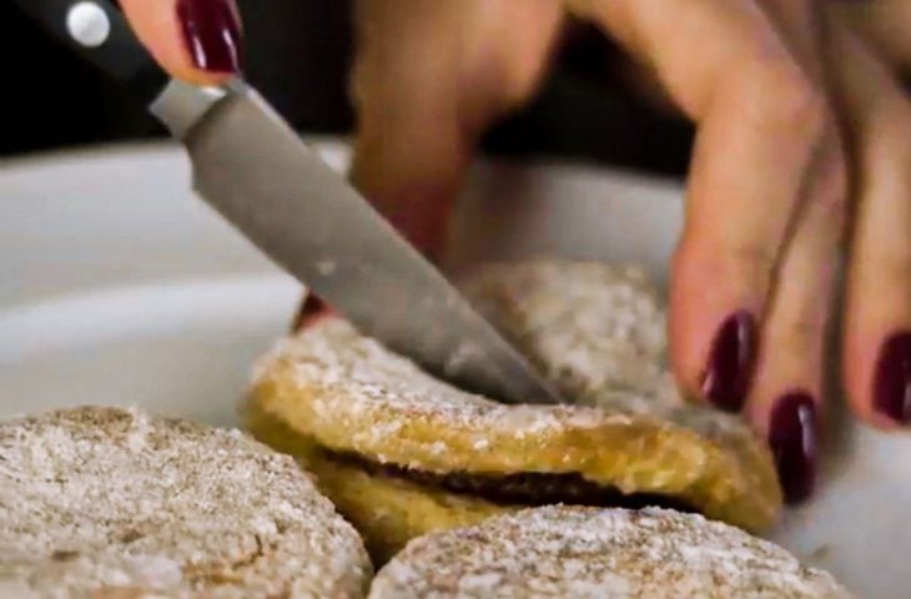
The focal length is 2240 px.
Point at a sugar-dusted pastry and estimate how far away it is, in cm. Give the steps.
Location: (512, 448)
Opposite edges: (246, 411), (763, 444)
Size in pixels = sqrt((763 - 246)**2 + (444 - 411)**2) = 518 px
Real size ~ 6.3 cm
Distance = focal length * real size / size in pixels = 2240 * 6.3 / 518 = 27.2 cm
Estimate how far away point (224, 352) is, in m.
0.315
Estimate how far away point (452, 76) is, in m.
0.338
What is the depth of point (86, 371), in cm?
30.7
